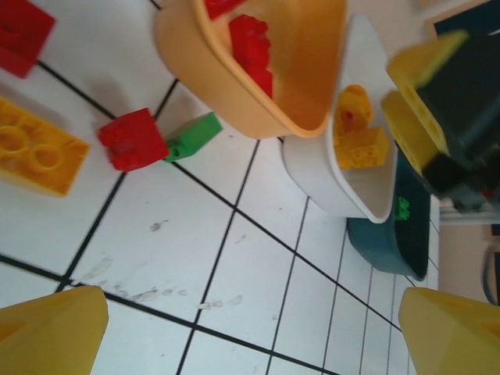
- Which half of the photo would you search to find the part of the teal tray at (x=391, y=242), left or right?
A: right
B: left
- A
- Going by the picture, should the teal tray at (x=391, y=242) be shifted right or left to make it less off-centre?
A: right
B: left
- B
